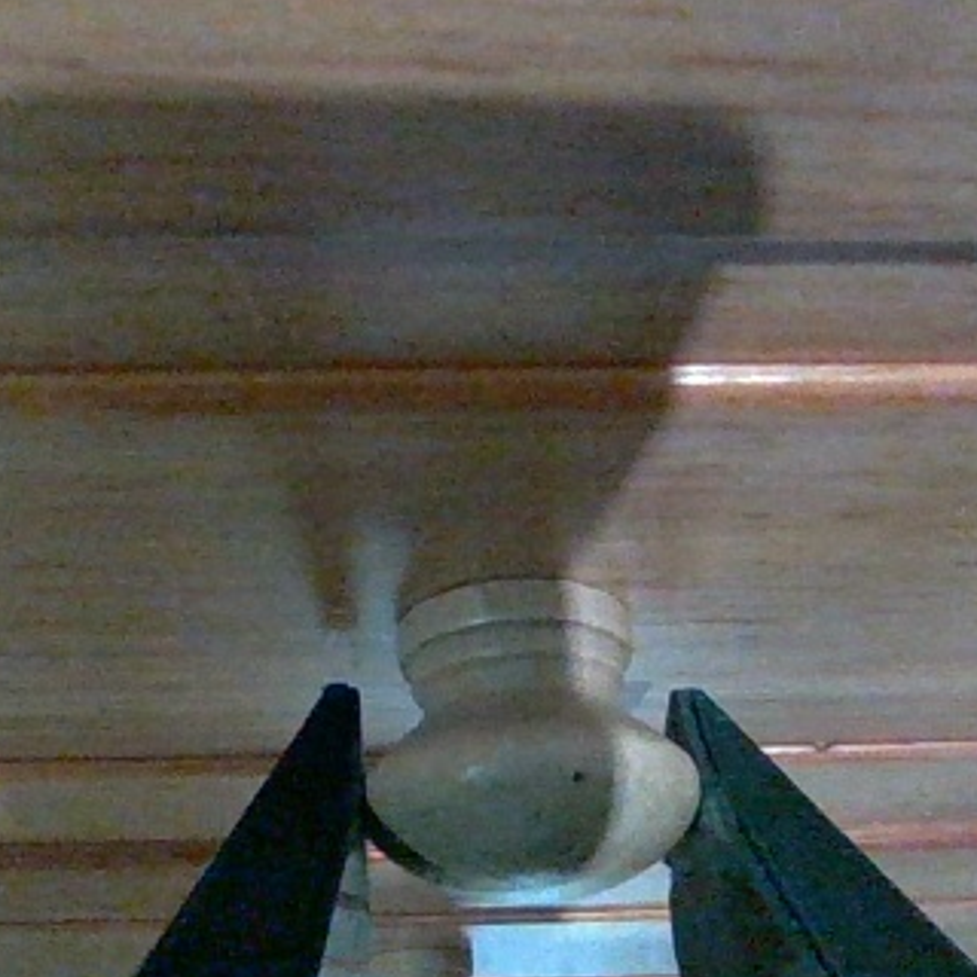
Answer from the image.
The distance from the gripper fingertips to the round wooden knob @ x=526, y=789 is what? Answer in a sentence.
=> The distance from the fingertips to the round wooden knob @ x=526, y=789 is 22 millimetres.
